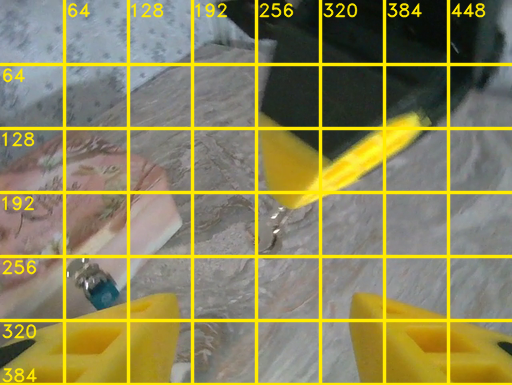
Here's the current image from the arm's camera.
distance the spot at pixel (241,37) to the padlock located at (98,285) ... 675 mm
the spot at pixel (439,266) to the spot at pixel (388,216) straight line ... 76 mm
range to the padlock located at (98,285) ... 295 mm
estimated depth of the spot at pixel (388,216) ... 371 mm
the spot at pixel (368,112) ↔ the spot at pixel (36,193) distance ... 339 mm
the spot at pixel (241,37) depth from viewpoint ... 768 mm
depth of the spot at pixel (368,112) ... 96 mm
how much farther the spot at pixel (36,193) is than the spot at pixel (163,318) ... 233 mm
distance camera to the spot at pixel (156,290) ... 327 mm
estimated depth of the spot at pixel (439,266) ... 324 mm
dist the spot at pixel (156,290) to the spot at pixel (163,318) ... 266 mm
